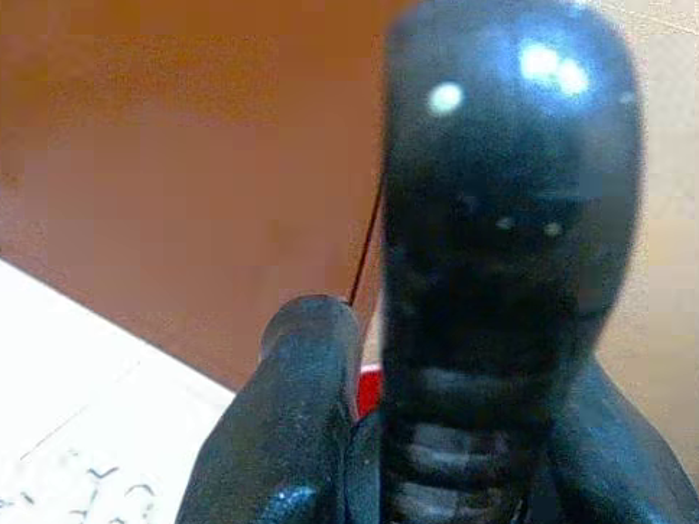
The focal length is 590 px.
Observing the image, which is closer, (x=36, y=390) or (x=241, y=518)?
(x=241, y=518)

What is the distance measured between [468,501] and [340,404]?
0.058 feet

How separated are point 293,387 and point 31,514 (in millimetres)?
927

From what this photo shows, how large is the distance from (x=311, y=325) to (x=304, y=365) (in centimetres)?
1.0

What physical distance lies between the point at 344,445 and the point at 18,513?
36.75 inches

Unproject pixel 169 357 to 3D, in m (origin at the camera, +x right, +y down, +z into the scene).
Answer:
(-0.325, 0.172, 1.069)

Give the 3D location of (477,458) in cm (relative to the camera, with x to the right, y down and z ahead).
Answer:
(1.3, 2.0, 6.0)

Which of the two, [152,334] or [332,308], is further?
[152,334]

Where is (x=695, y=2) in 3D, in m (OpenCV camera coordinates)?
(0.275, -0.207, 0.464)

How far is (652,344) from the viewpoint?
24.48 inches

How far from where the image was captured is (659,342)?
0.618 m

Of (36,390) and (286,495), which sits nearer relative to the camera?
(286,495)

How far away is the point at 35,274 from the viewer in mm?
1160

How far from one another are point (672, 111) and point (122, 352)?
94.1 centimetres

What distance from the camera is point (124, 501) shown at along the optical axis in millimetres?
854

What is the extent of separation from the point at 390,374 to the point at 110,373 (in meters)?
1.072

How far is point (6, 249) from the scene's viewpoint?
3.819 feet

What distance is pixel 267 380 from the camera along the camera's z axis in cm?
7.0

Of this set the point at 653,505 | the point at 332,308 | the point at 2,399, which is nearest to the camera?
the point at 653,505

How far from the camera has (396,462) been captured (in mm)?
64

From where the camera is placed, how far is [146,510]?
847 mm

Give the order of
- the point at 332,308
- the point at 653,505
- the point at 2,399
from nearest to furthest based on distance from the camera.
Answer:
1. the point at 653,505
2. the point at 332,308
3. the point at 2,399

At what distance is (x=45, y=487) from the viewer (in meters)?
0.847
